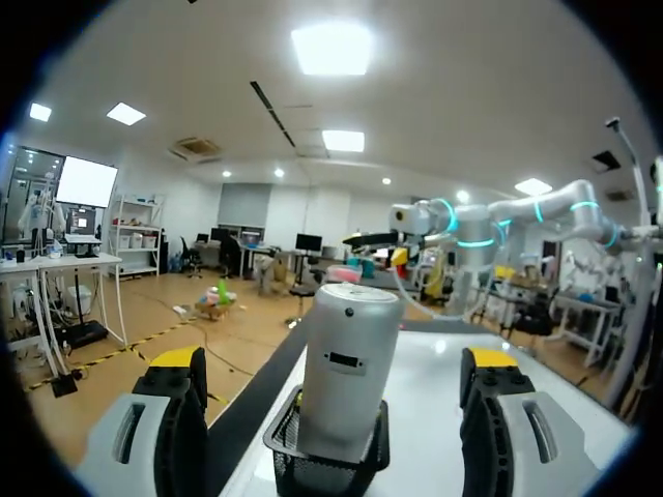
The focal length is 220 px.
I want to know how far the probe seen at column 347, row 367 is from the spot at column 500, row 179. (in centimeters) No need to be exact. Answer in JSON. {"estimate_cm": 451}
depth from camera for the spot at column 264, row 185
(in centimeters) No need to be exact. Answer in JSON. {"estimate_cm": 495}
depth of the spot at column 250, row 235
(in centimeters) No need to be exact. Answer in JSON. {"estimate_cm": 489}
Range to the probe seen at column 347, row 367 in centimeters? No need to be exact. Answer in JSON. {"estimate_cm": 10}
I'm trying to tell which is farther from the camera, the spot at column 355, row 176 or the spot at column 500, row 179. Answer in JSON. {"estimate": "spot at column 355, row 176"}
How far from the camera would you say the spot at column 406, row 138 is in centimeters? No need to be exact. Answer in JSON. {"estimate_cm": 267}
